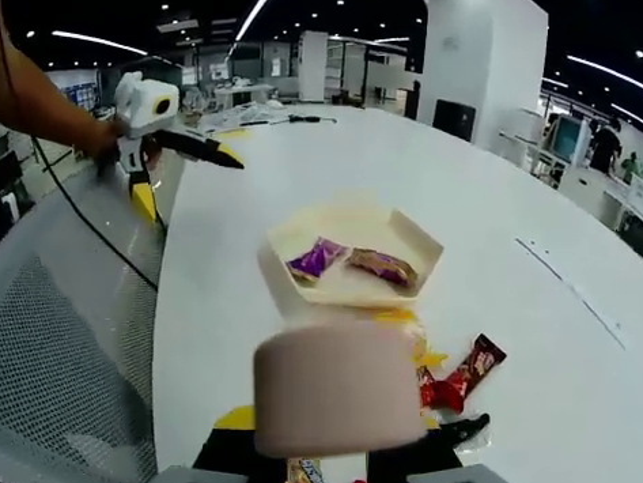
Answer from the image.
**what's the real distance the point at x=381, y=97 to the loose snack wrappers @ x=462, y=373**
About 7.22 m.

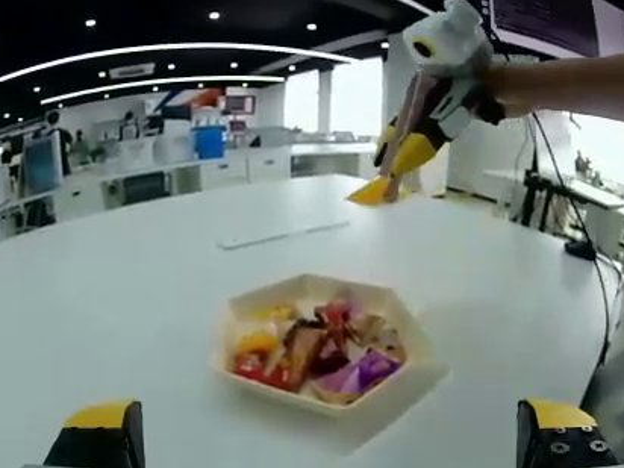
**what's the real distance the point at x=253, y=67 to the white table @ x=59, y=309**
About 7.10 m.

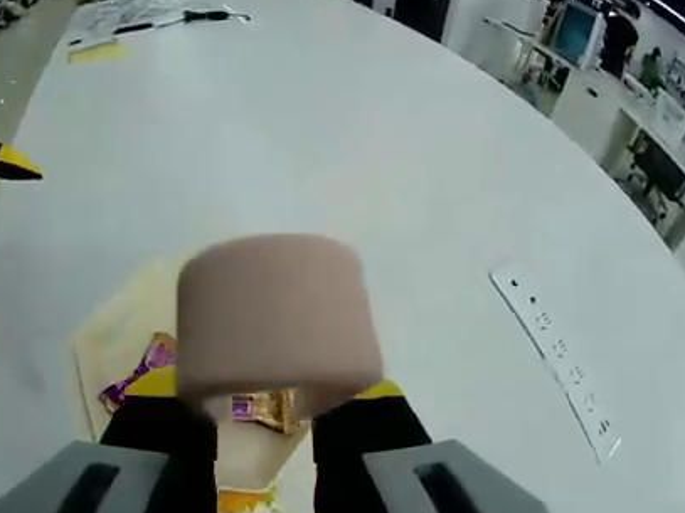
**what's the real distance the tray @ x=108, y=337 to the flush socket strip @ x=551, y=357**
About 0.46 m.

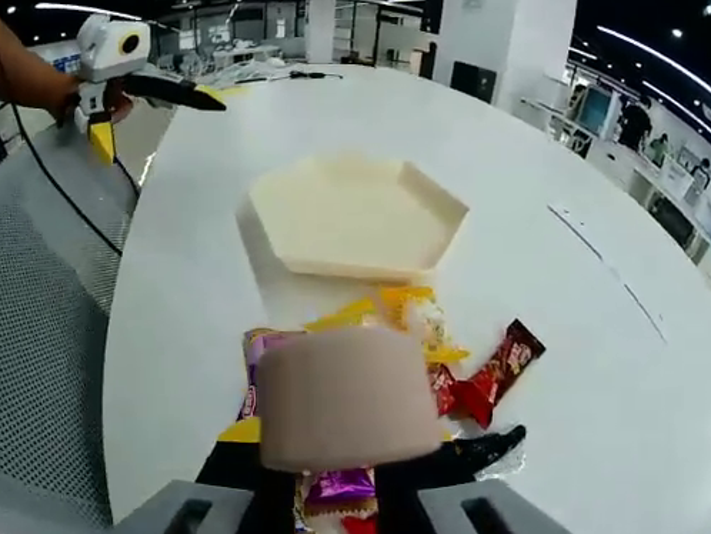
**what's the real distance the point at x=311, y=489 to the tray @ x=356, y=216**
About 0.25 m.

